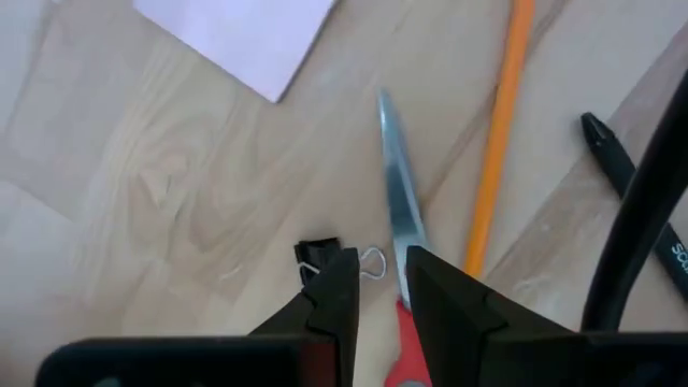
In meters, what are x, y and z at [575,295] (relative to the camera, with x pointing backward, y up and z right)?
(-0.160, -0.045, 0.106)

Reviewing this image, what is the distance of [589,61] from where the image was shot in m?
0.142

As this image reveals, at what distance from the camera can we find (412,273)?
9.6 centimetres

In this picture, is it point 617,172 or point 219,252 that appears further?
point 219,252

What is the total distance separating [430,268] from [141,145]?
0.152 metres

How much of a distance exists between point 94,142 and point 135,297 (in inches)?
3.26

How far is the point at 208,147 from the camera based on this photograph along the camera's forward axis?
0.166 meters

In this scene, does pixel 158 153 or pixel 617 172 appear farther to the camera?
pixel 158 153

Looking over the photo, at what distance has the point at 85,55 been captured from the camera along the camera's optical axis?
16.4 cm

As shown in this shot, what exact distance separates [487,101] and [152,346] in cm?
15.1

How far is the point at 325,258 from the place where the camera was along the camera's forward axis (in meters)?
0.169

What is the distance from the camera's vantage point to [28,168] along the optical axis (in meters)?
0.177

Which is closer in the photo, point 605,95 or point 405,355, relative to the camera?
point 605,95

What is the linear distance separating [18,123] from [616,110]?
27.9 centimetres

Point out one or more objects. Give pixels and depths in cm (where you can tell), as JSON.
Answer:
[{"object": "black binder clip", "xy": [321, 258]}, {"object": "red-handled scissors", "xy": [397, 184], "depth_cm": 15.8}]

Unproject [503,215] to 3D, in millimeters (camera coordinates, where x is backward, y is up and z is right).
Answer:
(-157, -8, 71)

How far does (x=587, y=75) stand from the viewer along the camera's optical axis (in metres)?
0.143

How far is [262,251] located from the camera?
172 millimetres
